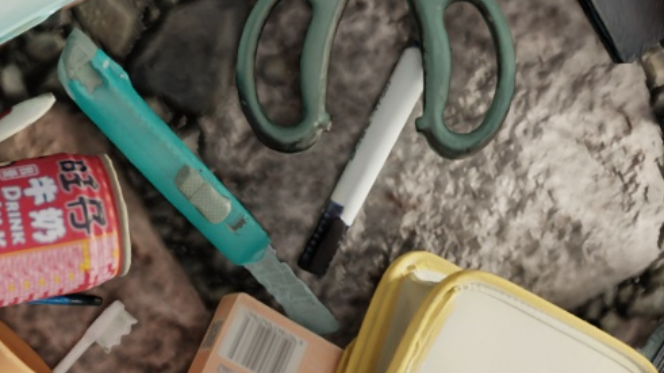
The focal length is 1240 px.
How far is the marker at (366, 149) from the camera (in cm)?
62.8
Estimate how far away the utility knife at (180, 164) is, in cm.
62.1
